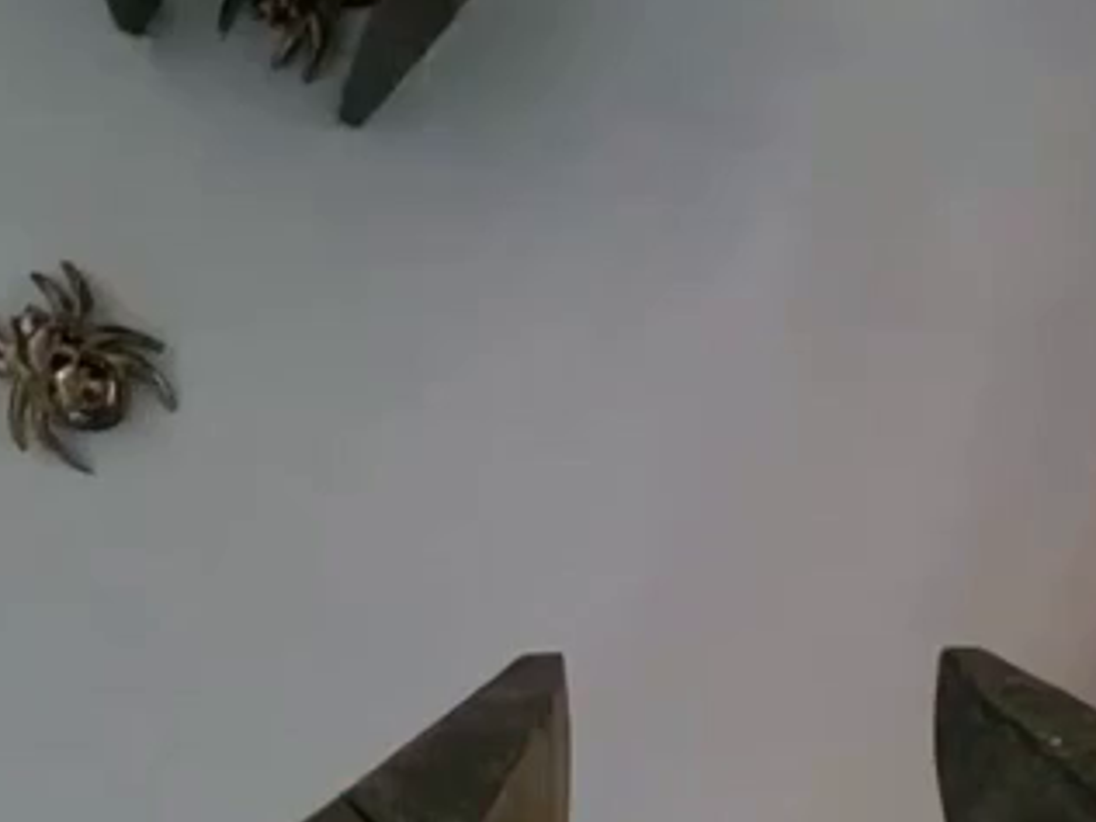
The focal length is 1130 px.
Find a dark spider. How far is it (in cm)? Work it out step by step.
Position in the image: (71, 358)
Endpoints: (9, 411), (120, 327)
Apparent span = √((120 - 9)² + (411 - 327)²) = 139 px
Real span ≈ 2.2 cm
Distance = focal length × real span / apparent span = 1130 × 2.2 / 139 = 17.9 cm
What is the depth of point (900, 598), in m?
0.221
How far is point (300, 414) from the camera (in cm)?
19.5
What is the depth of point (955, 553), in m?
0.224
